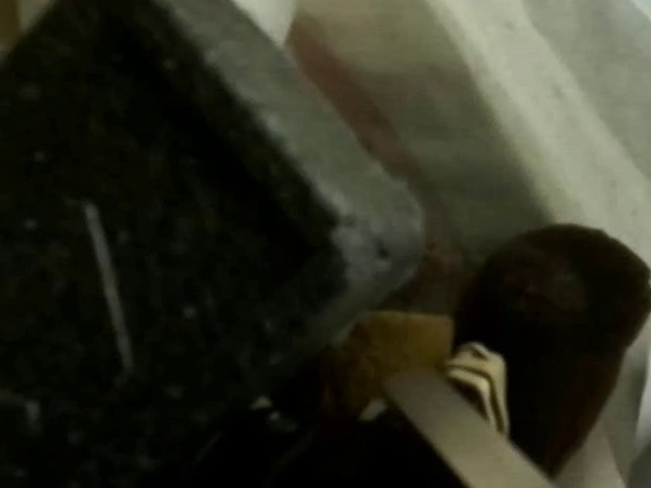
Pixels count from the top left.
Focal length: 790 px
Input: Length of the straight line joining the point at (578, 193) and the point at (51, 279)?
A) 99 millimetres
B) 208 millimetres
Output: A
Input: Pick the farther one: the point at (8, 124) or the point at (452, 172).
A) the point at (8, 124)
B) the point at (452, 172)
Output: B
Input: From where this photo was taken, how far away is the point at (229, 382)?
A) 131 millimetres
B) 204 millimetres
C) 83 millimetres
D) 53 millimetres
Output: C
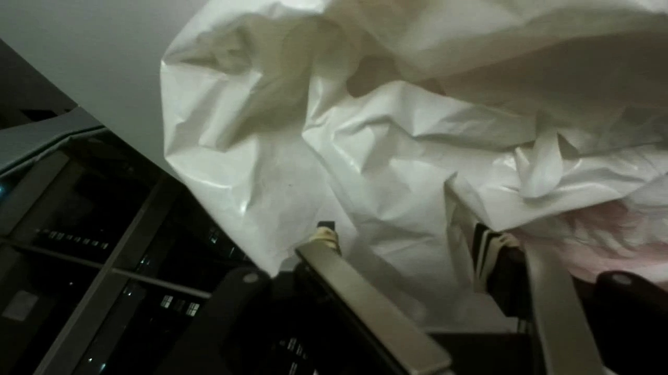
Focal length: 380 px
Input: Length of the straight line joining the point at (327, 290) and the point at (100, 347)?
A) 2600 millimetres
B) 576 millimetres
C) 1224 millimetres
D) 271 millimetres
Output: A
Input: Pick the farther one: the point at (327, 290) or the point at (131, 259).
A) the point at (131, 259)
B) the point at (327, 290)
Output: A
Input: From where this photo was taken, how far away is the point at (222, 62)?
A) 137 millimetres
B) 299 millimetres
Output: A
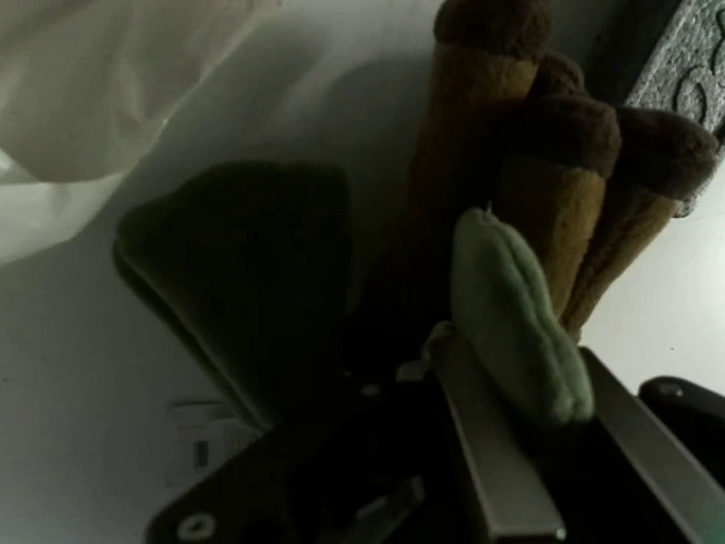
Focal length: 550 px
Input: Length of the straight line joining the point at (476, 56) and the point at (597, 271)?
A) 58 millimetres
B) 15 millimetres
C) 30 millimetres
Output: A
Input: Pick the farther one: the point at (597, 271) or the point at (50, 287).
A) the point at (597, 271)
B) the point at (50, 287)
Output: B
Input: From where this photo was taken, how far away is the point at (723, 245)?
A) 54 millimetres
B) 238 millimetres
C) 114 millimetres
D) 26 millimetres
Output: B
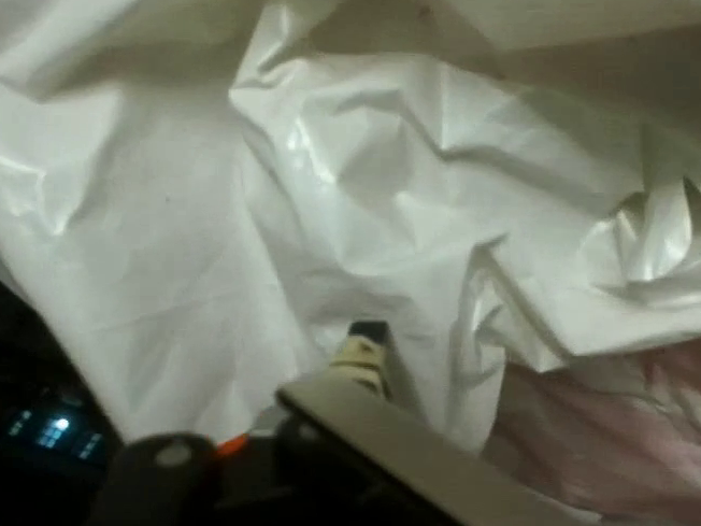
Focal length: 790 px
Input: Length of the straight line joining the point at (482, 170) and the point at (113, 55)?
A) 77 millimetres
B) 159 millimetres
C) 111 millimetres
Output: A
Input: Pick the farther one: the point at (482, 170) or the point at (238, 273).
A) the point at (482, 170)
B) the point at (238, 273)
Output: B
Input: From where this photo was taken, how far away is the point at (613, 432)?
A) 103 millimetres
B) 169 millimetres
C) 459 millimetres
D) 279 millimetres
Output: D
